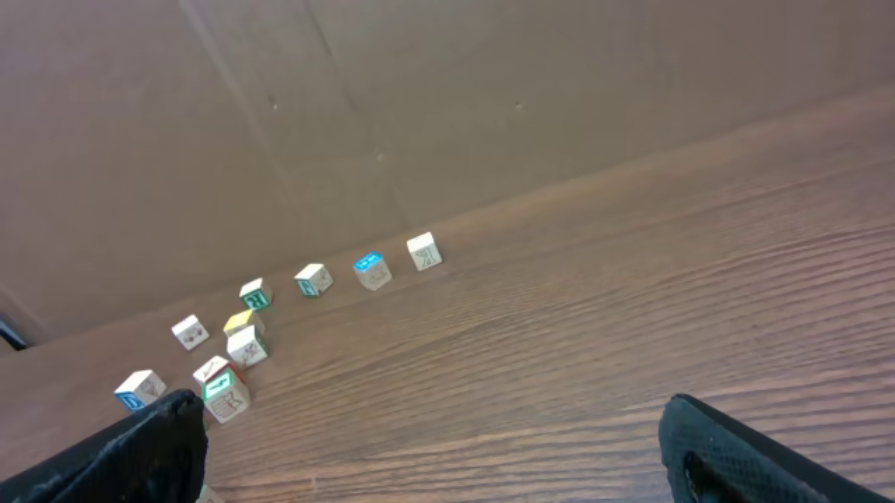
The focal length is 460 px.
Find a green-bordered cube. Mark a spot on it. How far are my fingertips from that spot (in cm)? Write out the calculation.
Where the fingertips would meet: at (442, 416), depth ≈ 9.5 cm
Green-bordered cube: at (225, 391), depth ≈ 40.9 cm
Ahead = object depth − fingertip depth = 40.9 − 9.5 = 31.4 cm
Right of the fingertips ≈ -19.7 cm
Down from the fingertips ≈ 9.4 cm
Distance = √(ahead² + right² + down²) = √(31.4² + (-19.7)² + 9.4²) = 38.2 cm
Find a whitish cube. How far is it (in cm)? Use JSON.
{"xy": [141, 390], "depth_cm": 48.2}
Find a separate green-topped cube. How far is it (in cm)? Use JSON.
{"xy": [256, 294], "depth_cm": 58.7}
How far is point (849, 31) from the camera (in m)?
0.48
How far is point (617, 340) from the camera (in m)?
0.33
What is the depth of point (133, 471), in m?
0.07
